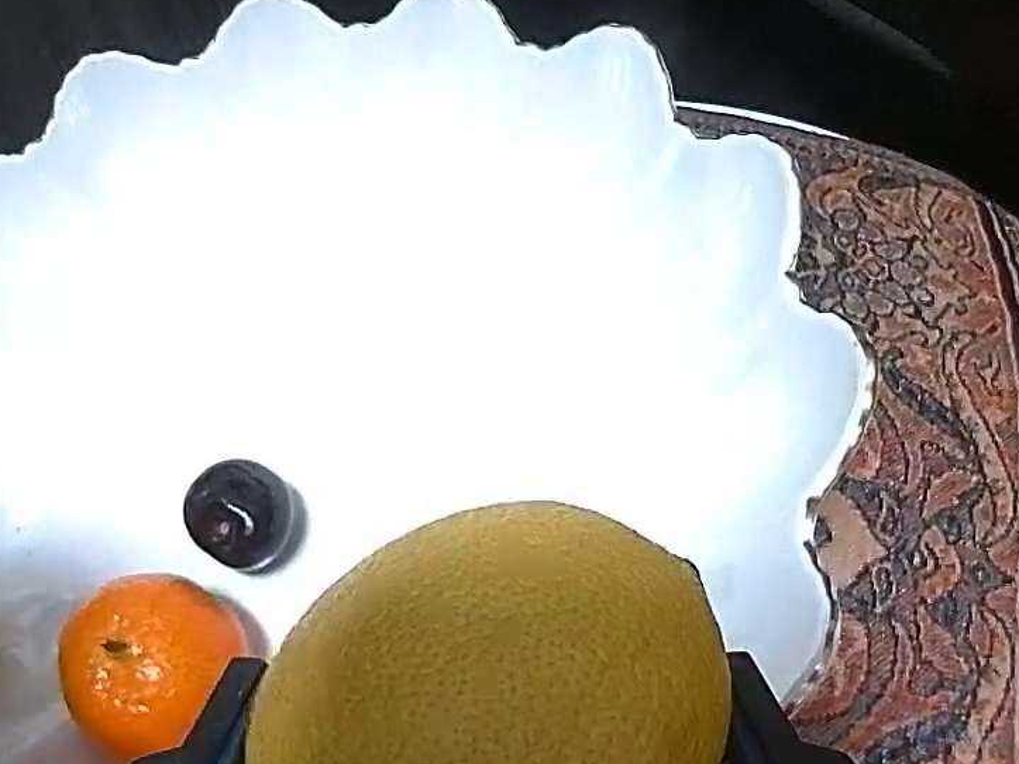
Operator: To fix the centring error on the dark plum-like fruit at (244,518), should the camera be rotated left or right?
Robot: Left
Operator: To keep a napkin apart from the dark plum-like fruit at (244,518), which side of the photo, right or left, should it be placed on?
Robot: Right
